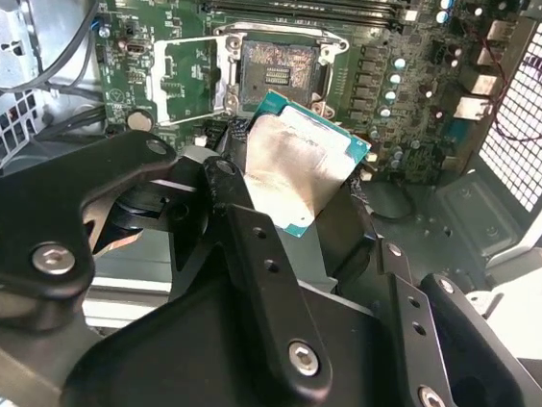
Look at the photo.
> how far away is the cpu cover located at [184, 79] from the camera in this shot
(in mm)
Roughly 304 millimetres.
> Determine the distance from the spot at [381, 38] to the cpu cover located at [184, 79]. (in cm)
About 15.6 centimetres.
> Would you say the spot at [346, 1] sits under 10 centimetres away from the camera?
No.
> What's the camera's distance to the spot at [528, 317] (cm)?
25.2 centimetres from the camera.
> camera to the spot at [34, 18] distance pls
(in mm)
I'd say 289 millimetres.
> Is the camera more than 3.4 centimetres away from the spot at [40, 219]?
Yes.
